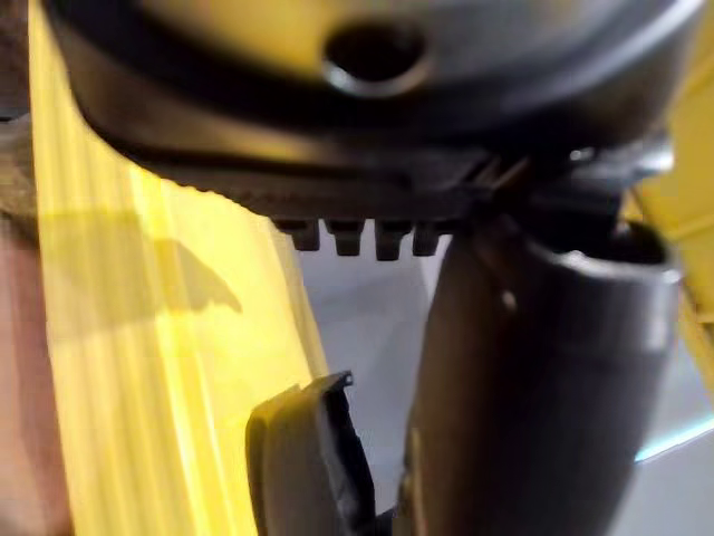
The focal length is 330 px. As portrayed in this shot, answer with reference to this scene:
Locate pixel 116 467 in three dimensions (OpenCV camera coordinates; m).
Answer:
(-0.096, 0.067, 0.125)

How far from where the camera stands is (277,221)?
0.098m

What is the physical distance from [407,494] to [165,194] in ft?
0.534

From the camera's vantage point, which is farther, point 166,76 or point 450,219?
point 450,219

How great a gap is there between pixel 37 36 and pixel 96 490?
20.3 centimetres

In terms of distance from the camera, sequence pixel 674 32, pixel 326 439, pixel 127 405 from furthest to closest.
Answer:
pixel 326 439
pixel 127 405
pixel 674 32

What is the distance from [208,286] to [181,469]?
0.304 feet

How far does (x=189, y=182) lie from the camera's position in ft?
0.203

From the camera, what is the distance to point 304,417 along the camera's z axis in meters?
0.188

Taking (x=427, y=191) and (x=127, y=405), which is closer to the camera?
(x=427, y=191)

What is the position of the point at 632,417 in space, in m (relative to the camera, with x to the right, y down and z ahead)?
(0.039, 0.019, 0.050)

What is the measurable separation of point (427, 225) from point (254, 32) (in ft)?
0.195

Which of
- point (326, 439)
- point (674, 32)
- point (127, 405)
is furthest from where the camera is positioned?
point (326, 439)

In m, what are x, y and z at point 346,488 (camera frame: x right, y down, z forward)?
(-0.014, 0.112, 0.187)

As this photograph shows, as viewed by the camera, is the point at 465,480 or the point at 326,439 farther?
the point at 326,439

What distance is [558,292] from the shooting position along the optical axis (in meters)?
0.047

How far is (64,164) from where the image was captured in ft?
0.457

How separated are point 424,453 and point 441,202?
55mm

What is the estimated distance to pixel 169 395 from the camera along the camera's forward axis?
0.426ft

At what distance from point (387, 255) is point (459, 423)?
3.00 inches

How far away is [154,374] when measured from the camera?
131 mm

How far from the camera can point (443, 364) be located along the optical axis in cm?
6.9

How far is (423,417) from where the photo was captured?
7.5cm
